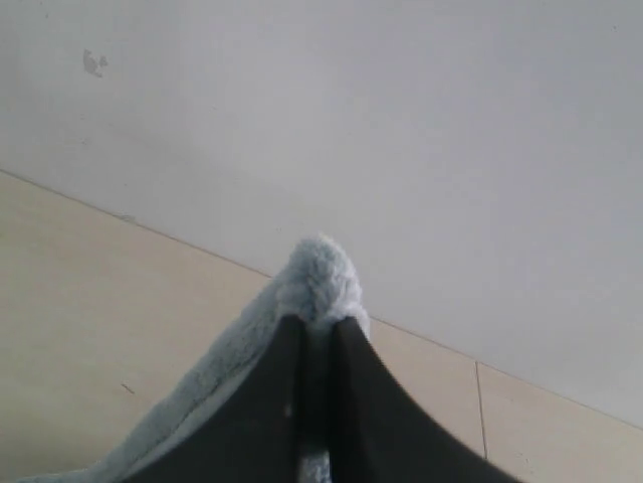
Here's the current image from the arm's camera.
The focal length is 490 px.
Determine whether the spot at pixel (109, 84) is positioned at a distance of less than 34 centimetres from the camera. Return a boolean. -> false
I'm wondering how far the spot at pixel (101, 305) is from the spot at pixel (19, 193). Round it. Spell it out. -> twenty-three centimetres
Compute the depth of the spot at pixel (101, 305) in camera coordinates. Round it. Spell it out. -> sixty-four centimetres
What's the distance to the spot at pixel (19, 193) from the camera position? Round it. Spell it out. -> seventy-two centimetres
